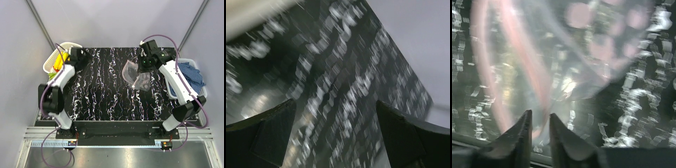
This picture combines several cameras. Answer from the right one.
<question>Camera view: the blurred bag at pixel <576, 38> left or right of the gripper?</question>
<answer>Right.</answer>
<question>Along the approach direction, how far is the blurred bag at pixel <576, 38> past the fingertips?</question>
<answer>235 mm.</answer>
